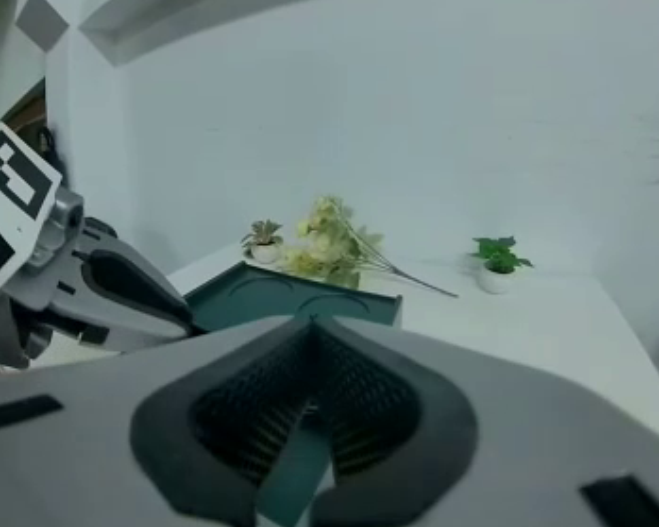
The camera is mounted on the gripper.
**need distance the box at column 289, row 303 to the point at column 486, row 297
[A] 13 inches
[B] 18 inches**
[A]

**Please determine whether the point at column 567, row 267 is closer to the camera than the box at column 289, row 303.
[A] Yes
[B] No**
[B]

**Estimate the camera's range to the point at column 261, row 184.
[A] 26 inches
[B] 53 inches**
[A]

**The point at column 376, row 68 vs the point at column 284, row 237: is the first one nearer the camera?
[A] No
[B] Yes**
[B]

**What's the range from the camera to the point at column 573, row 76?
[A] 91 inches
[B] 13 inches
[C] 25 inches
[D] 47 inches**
[B]

